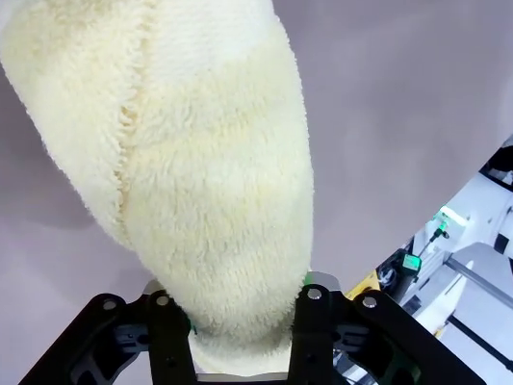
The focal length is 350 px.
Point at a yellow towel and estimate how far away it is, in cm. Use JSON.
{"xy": [149, 64], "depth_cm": 8.9}
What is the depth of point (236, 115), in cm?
10.1
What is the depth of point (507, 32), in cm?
29.9
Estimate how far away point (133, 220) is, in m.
0.100
